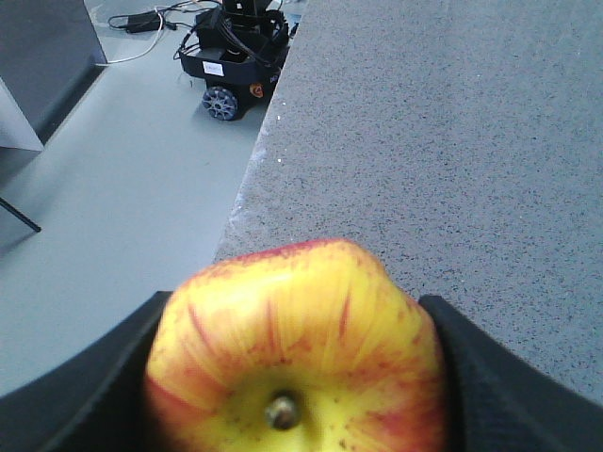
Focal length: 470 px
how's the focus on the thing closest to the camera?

it looks a bit soft and blurry up close.

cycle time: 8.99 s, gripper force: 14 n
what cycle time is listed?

the cycle time listed is 8.99 s.

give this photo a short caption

gripper holding a red and yellow fruit

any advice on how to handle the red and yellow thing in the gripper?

hold it gently, don't squeeze hard

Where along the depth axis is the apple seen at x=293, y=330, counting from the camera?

8.6 cm

